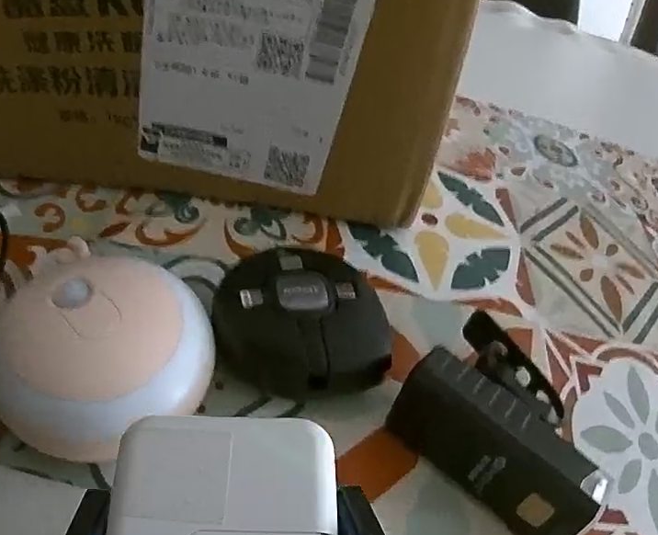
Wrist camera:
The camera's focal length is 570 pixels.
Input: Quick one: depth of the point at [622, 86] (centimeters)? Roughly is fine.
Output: 47 cm
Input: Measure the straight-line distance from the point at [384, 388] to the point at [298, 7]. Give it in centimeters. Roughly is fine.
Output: 13 cm
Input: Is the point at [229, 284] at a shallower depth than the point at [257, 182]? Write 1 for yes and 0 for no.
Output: 1
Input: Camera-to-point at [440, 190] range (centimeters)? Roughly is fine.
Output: 28 cm
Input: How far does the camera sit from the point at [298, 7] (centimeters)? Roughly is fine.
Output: 17 cm
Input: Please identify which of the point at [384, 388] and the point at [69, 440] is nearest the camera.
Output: The point at [69, 440]
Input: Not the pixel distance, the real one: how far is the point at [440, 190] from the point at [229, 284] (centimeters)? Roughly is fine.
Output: 14 cm
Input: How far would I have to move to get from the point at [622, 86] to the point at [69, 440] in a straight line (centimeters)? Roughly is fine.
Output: 54 cm
